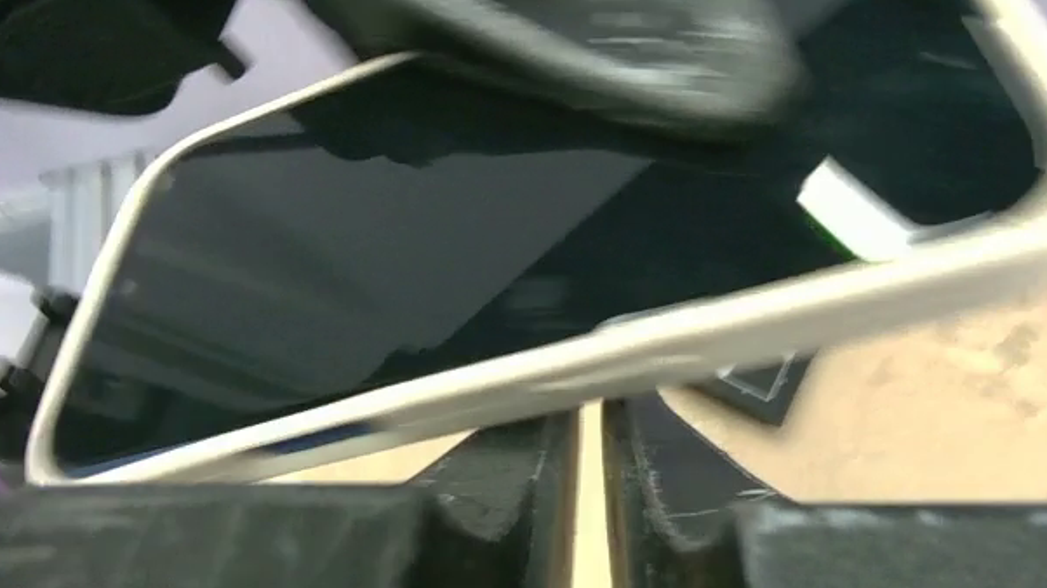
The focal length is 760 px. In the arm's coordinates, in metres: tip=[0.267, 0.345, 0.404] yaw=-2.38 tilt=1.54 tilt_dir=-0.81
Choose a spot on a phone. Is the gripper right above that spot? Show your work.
Phone: pixel (418, 258)
Where the gripper would land: (583, 401)
Error right in the picture ≈ -0.025 m
Error up in the picture ≈ -0.006 m (measured parallel to the ground, though from here the point appears above the landing spot)
Picture right, in the arm's axes = (cos(yaw), sin(yaw)) = (cos(-2.38), sin(-2.38)) = (-0.724, -0.690)
Picture up, in the arm's axes = (-sin(yaw), cos(yaw)) = (0.690, -0.724)
Move = error right × picture right + error up × picture up = -0.025 × (-0.724, -0.690) + (-0.006) × (0.690, -0.724) = (0.014, 0.022) m
Target = tip + move = (0.267, 0.345) + (0.014, 0.022) = (0.281, 0.367) m
Distance to move = √(0.014² + 0.022²) = 0.026 m
Lined up (within 0.02 m)? 0.026 ≥ 0.02, so no
